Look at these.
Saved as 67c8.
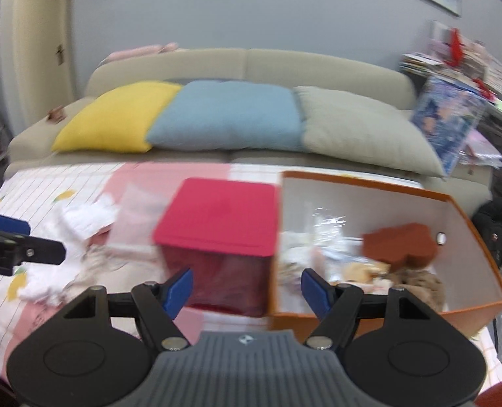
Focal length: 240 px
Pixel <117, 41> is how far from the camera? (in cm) ~115.9 centimetres.
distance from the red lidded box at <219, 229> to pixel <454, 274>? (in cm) ~34.9 centimetres.
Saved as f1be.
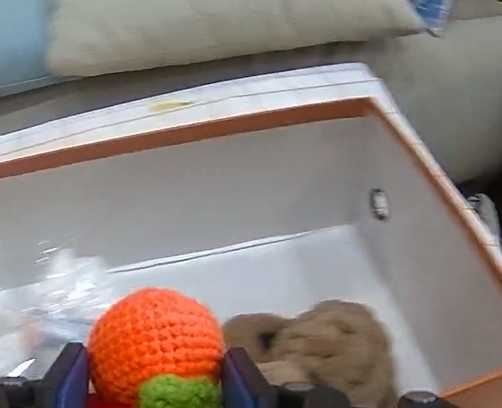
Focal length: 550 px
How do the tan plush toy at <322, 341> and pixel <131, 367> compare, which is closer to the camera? Pixel <131, 367>.
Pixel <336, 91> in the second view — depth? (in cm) ~58.9 centimetres.
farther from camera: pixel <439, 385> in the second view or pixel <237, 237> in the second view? Pixel <237, 237> in the second view.
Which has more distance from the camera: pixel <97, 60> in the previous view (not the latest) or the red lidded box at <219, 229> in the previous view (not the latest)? Pixel <97, 60> in the previous view (not the latest).
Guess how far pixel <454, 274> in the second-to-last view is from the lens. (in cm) ~26.8 centimetres.
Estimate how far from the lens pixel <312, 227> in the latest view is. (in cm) ~42.0 centimetres.
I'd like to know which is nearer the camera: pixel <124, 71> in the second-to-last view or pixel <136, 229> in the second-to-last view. Pixel <136, 229> in the second-to-last view.
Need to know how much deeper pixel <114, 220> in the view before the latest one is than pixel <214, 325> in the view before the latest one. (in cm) ~8.0 centimetres.
